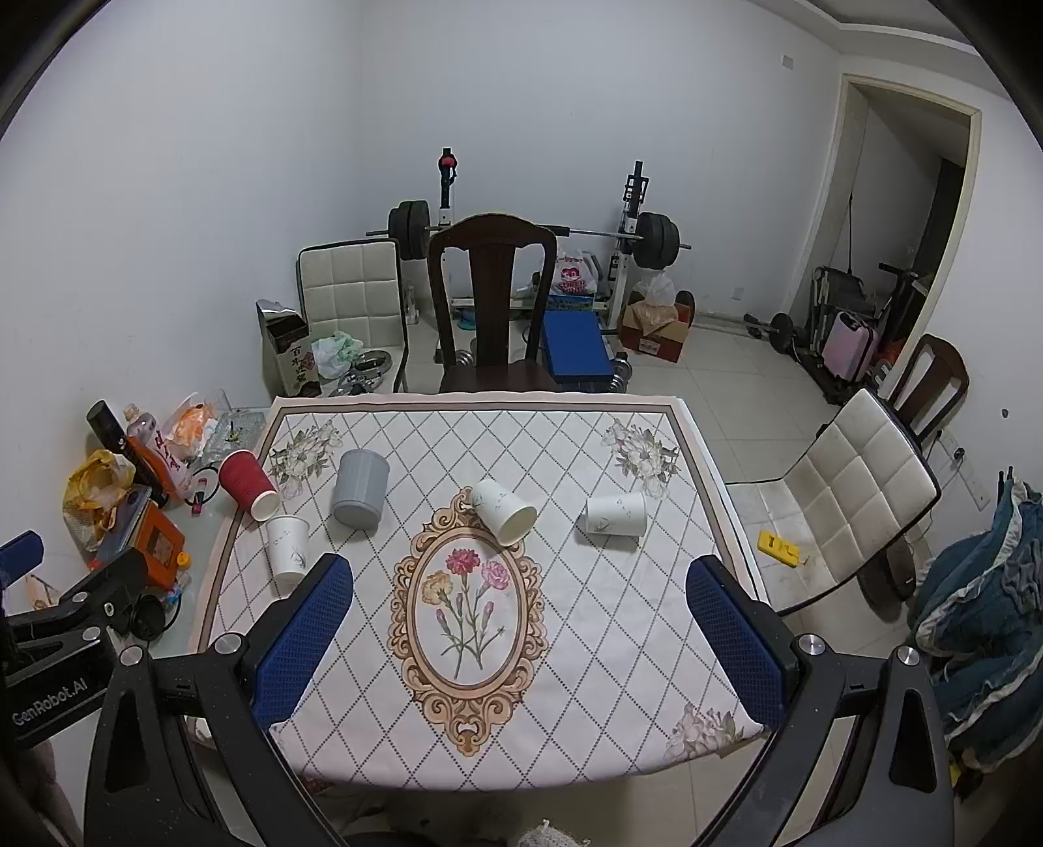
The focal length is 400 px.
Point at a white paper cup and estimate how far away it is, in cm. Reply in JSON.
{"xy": [501, 510], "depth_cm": 56.6}
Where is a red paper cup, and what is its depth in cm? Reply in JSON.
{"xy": [240, 474], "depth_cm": 56.5}
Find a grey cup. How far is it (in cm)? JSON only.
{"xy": [360, 489], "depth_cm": 56.3}
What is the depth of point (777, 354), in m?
2.514
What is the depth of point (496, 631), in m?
0.503
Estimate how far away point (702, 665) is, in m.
0.465
